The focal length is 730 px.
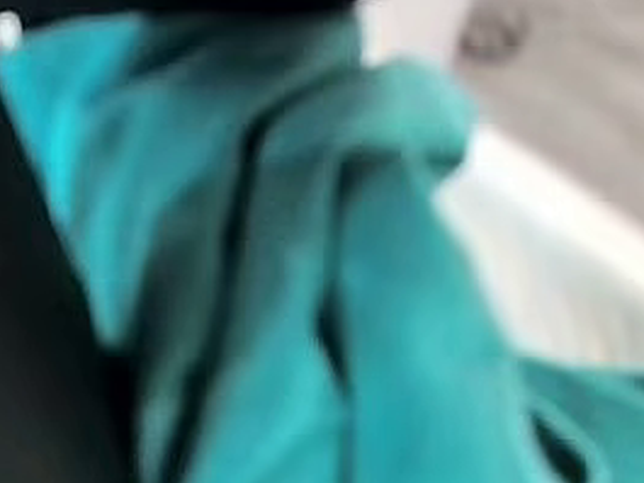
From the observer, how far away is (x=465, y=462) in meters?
0.083

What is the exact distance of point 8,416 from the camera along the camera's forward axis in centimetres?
6.5

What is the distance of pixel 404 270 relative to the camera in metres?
0.087

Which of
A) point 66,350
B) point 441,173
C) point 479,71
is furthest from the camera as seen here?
point 479,71

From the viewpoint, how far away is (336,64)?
0.096 meters

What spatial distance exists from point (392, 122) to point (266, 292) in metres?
0.029

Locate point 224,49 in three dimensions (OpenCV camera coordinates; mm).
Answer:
(-12, -25, 92)

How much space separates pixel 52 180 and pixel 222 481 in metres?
0.044

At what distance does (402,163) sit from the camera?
92 mm

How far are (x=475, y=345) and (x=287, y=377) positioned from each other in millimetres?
22

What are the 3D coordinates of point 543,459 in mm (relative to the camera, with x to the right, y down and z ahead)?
(24, 24, 90)

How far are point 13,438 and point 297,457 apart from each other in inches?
1.18

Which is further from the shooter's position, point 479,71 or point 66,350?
point 479,71

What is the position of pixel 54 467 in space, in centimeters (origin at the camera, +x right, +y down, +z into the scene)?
(-2.7, 2.3, 7.1)

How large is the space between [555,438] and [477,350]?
0.017 meters

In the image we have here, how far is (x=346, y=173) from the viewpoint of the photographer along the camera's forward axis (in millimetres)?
90

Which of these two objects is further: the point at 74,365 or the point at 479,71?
the point at 479,71

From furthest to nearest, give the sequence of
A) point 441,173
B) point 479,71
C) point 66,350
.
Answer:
1. point 479,71
2. point 441,173
3. point 66,350

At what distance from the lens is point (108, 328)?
83 mm

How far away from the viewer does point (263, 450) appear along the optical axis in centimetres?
7.8

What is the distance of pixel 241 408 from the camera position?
3.09 inches
